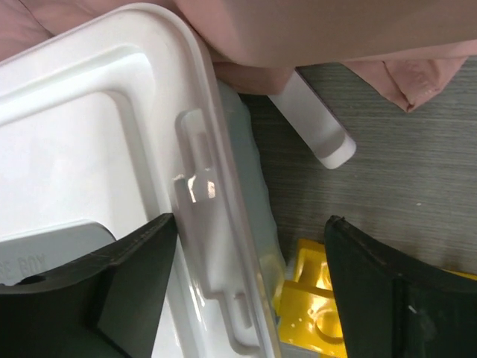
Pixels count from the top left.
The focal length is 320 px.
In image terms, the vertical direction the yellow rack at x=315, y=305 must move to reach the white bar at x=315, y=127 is up.
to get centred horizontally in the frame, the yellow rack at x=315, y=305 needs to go left.
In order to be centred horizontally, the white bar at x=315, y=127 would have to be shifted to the left.
